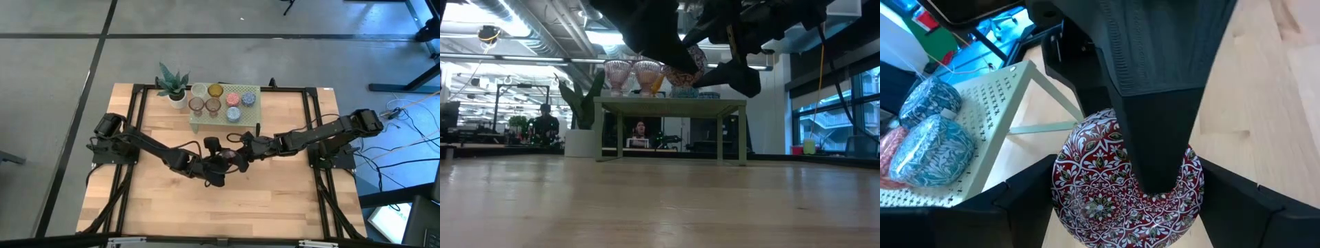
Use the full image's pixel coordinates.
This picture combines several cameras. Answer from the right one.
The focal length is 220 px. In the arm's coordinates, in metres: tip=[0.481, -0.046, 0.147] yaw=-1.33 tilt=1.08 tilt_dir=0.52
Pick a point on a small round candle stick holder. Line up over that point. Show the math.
Small round candle stick holder: at (1106, 192)
Where the gripper would land: (1122, 165)
Error right in the picture ≈ -0.002 m
Error up in the picture ≈ -0.019 m
Picture right, in the arm's axes = (cos(yaw), sin(yaw)) = (cos(-1.33), sin(-1.33)) = (0.238, -0.971)
Picture up, in the arm's axes = (-sin(yaw), cos(yaw)) = (0.971, 0.238)
Move = error right · picture right + error up · picture up = -0.002 · (0.238, -0.971) + (-0.019) · (0.971, 0.238) = (-0.019, -0.003) m
New position = tip + move = (0.481, -0.046) + (-0.019, -0.003) = (0.462, -0.049) m
Length of the move = √((-0.019)² + (-0.003)²) = 0.019 m
Lined up before the move (within 0.02 m)? 0.019 < 0.02, so yes
